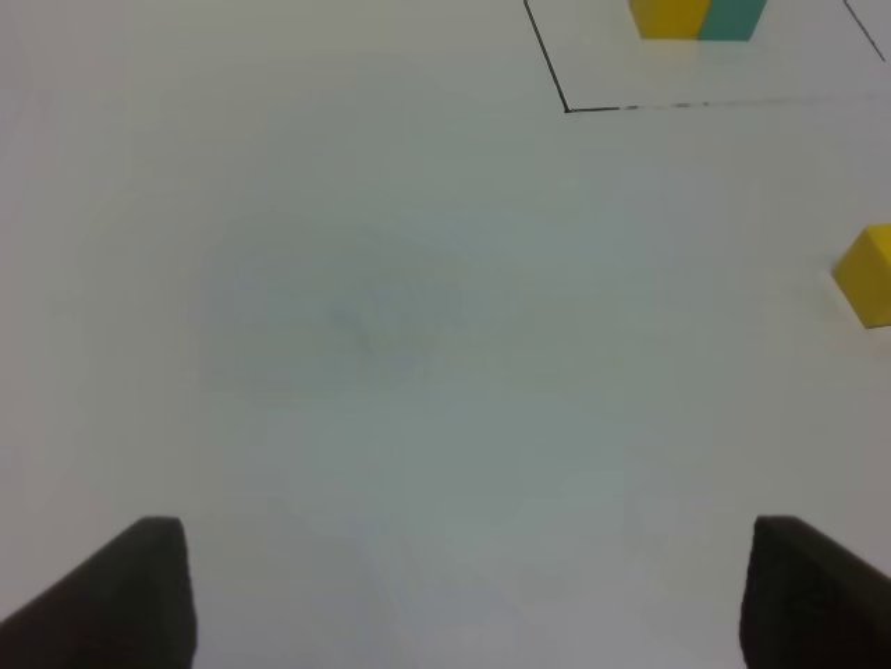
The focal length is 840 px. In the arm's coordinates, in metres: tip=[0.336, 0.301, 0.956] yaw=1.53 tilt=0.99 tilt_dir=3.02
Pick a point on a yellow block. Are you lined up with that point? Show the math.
Yellow block: pixel (866, 275)
Going straight down, the gripper lands: below the image
Offset right in the image ≈ 0.235 m
Offset up in the image ≈ 0.222 m
Image right, in the arm's axes = (cos(yaw), sin(yaw)) = (cos(1.53), sin(1.53)) = (0.041, 0.999)
Image up, in the arm's axes = (-sin(yaw), cos(yaw)) = (-0.999, 0.041)
Move = offset right × image right + offset up × image up = 0.235 × (0.041, 0.999) + 0.222 × (-0.999, 0.041) = (-0.212, 0.244) m
New position = tip + move = (0.336, 0.301) + (-0.212, 0.244) = (0.124, 0.545) m
Distance to move = √((-0.212)² + 0.244²) = 0.323 m
Lined up (within 0.02 m)? 0.323 ≥ 0.02, so no
